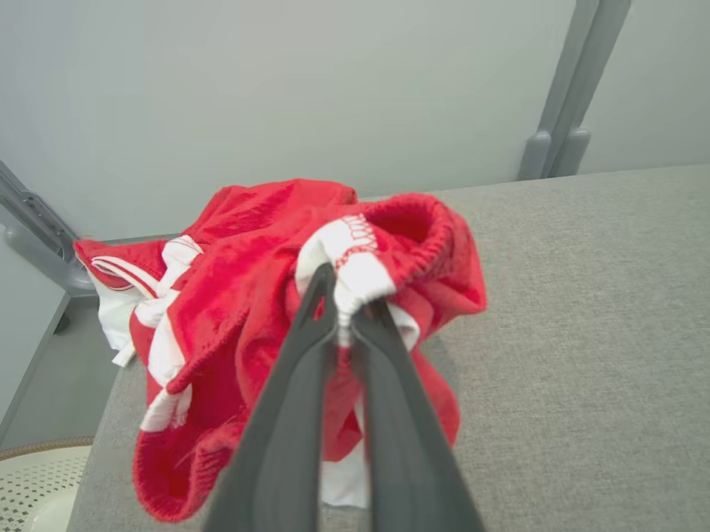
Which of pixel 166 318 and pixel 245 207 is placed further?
pixel 245 207

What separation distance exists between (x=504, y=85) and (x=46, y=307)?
0.898m

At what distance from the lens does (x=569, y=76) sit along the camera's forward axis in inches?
21.70

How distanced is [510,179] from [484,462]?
60.5cm

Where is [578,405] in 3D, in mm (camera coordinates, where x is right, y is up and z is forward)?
(138, -86, 230)

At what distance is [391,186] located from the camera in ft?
2.294

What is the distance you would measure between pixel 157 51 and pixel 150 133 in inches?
5.65

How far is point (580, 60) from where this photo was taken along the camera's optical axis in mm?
533

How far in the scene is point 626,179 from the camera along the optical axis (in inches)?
14.45

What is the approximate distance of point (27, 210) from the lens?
617 millimetres

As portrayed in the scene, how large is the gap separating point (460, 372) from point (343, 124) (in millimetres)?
469

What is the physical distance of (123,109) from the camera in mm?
547

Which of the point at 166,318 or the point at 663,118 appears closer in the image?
the point at 166,318

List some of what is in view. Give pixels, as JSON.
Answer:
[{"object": "garment", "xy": [245, 295]}]

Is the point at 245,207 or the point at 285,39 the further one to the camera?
the point at 285,39

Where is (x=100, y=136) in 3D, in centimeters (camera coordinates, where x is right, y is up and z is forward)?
(-43.7, 22.4, 57.9)

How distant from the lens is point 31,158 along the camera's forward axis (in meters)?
0.602

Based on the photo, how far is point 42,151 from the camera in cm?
59.4
